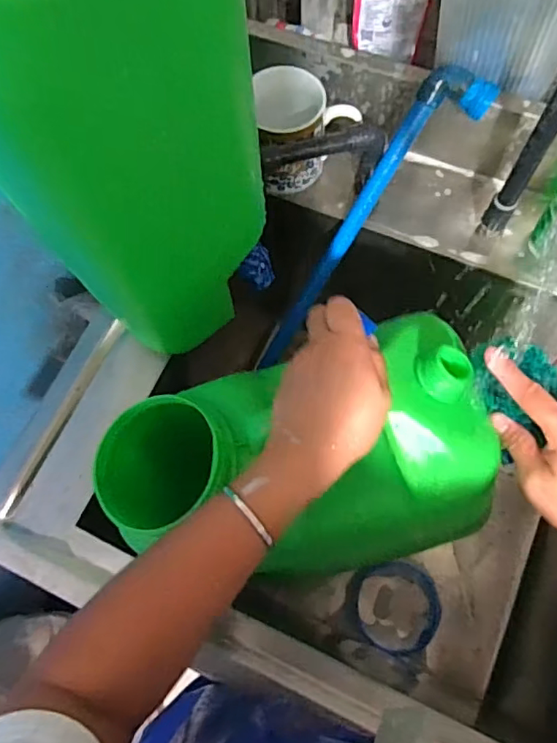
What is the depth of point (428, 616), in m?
0.790
